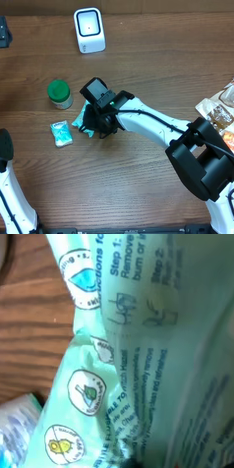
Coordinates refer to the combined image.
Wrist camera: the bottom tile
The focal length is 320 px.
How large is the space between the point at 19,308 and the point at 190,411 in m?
0.091

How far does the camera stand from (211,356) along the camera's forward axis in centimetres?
7.2

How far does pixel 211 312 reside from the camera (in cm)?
7.2

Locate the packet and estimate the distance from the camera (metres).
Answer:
[203,350], 0.073 metres

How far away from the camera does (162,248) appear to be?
0.071m

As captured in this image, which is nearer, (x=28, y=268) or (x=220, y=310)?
(x=220, y=310)

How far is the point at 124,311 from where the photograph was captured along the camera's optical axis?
0.256 feet

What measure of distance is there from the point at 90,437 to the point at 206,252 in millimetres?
62

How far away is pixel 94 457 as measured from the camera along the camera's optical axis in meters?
0.098

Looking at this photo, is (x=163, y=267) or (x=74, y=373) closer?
(x=163, y=267)

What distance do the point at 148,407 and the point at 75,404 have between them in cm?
2.8

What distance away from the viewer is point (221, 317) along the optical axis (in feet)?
0.232

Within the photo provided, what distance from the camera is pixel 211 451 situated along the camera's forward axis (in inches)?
3.03

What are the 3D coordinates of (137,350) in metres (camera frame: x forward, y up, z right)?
(0.079, 0.000, 0.005)

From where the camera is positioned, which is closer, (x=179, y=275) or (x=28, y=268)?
(x=179, y=275)

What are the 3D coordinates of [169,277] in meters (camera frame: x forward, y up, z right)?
(0.072, 0.017, 0.012)

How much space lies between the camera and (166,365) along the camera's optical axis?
0.077 metres
